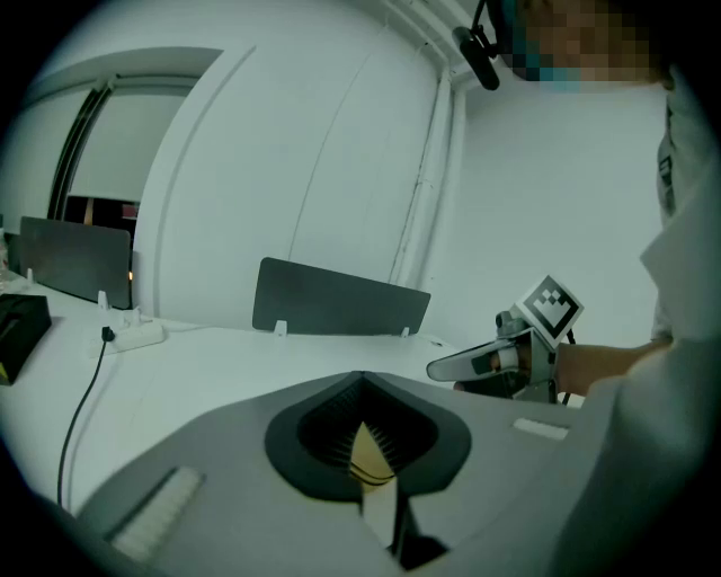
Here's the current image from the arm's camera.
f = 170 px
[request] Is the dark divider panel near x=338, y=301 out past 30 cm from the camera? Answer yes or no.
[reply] Yes.
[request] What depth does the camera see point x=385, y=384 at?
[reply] I'd estimate 8.7 cm.
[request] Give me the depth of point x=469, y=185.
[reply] 87.0 cm.
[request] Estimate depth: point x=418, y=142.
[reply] 75.8 cm, roughly.
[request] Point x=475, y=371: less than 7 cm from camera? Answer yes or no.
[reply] No.
